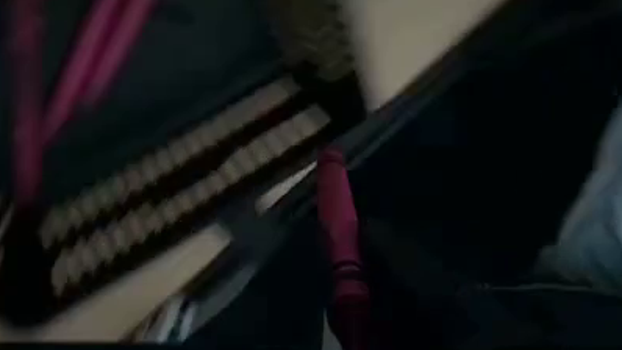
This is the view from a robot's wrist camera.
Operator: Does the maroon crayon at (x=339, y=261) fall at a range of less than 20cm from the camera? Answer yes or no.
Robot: Yes.
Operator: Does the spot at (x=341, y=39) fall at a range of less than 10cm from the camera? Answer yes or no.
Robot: No.
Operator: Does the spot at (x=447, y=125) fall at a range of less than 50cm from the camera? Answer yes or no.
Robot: Yes.
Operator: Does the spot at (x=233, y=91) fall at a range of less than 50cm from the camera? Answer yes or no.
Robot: Yes.
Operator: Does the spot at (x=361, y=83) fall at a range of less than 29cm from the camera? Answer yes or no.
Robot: Yes.
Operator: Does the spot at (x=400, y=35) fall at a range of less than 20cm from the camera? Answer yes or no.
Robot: No.
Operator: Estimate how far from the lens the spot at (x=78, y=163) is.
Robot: About 20.7cm.
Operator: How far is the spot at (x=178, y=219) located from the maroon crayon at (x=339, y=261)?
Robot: About 12.1cm.
